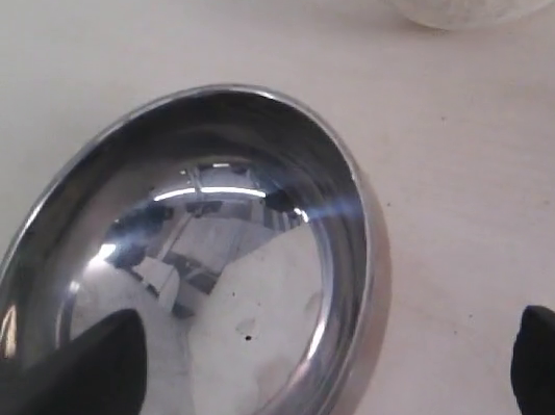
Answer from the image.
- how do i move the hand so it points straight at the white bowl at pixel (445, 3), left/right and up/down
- The move is 4.4 cm right and 7.6 cm up.
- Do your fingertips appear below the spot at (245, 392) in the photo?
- No.
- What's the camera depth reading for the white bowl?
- Estimated at 19.2 cm.
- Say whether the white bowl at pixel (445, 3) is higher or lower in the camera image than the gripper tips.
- The white bowl at pixel (445, 3) is higher in the camera image.
